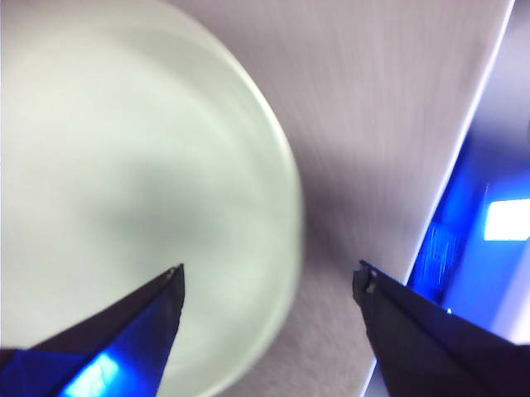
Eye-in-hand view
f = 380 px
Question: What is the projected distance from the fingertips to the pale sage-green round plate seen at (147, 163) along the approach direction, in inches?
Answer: 3.5

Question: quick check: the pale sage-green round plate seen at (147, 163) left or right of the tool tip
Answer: left

